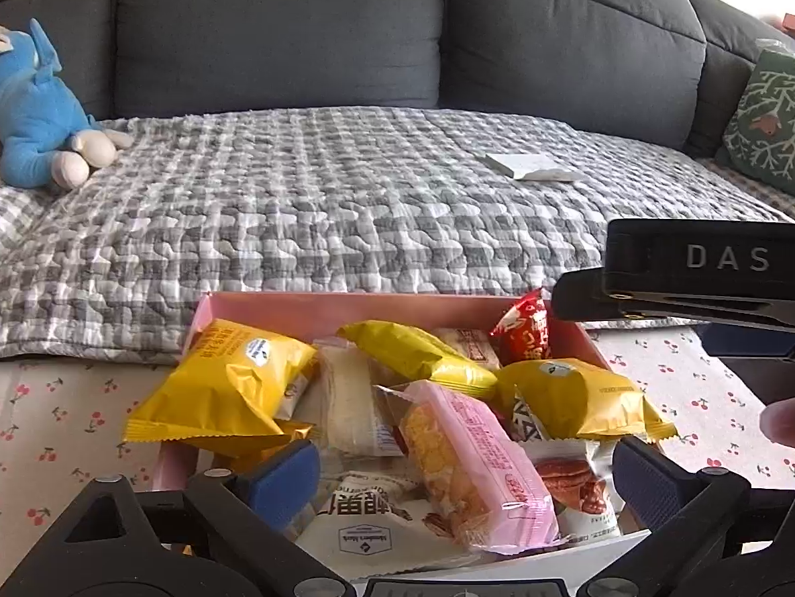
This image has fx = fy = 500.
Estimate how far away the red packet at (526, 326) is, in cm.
33.6
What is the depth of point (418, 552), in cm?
17.5
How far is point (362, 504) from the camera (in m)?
0.182
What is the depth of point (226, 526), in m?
0.075
